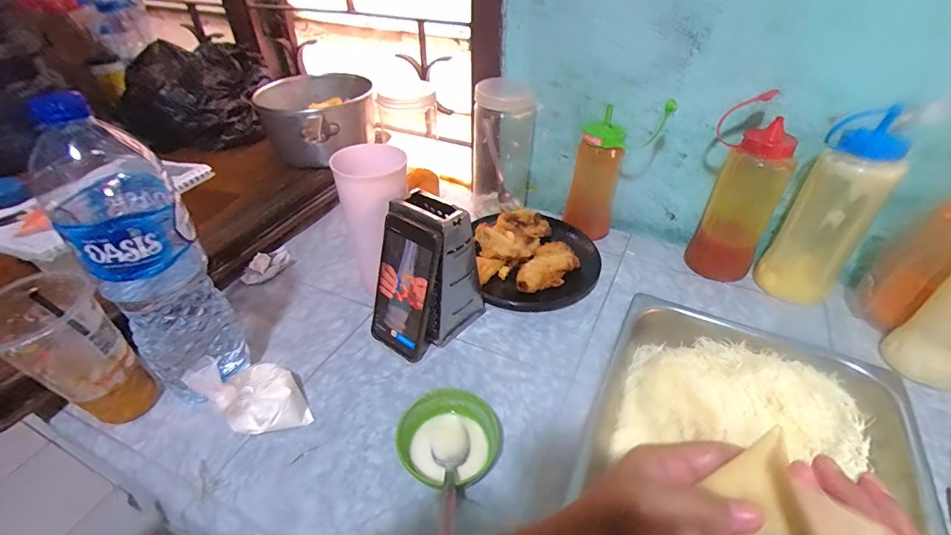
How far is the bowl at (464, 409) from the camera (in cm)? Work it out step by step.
Edge pixels: (394, 438), (503, 438)
True size across the line of sight: about 10.5 cm
Size in the image = 503 - 394 = 109 px
Focal length: about 430 px
Distance = focal length * true size / size in the image = 430 * 10.5 / 109 = 41.4 cm
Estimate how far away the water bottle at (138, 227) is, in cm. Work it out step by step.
Edge pixels: (35, 96), (227, 379)
True size across the line of sight: about 32.4 cm
Size in the image = sqrt((227 - 35)^2 + (379 - 96)^2) = 342 px
Distance = focal length * true size / size in the image = 430 * 32.4 / 342 = 40.7 cm
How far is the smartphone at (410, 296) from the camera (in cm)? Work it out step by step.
Edge pixels: (418, 223), (399, 355)
True size across the line of sight: about 15.5 cm
Size in the image = sqrt((418 - 399)^2 + (355 - 223)^2) = 133 px
Distance = focal length * true size / size in the image = 430 * 15.5 / 133 = 50.1 cm
